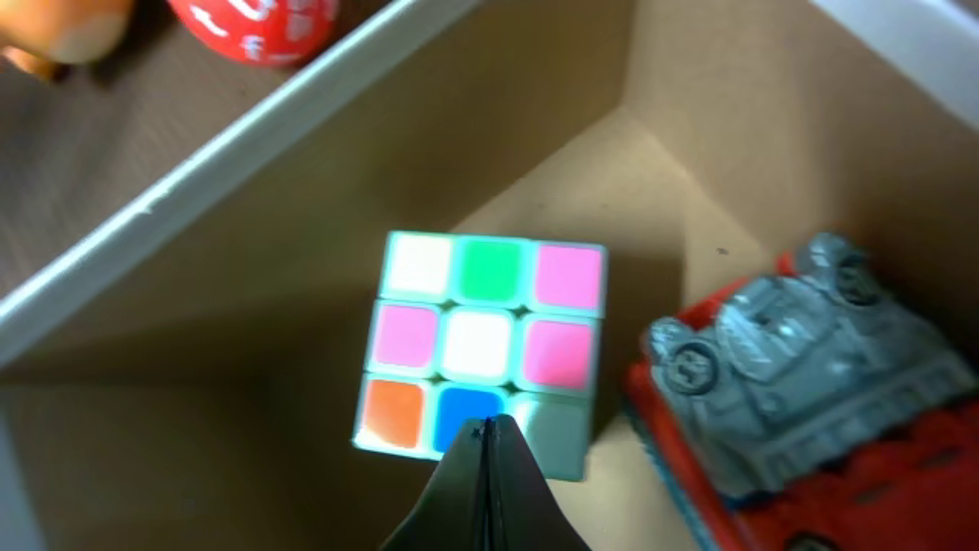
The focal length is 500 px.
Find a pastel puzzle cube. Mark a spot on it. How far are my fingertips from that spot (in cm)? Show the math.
Where the fingertips would meet: pixel (483, 456), depth ≈ 9.5 cm
Pastel puzzle cube: pixel (491, 300), depth ≈ 12.2 cm
Ahead = object depth - fingertip depth = 12.2 - 9.5 = 2.7 cm
Right of the fingertips ≈ 0.2 cm
Down from the fingertips ≈ -2.8 cm
Distance = √(ahead² + right² + down²) = √(2.7² + 0.2² + (-2.8)²) = 3.9 cm
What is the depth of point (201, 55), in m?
0.236
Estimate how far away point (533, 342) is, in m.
0.117
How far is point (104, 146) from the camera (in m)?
0.235
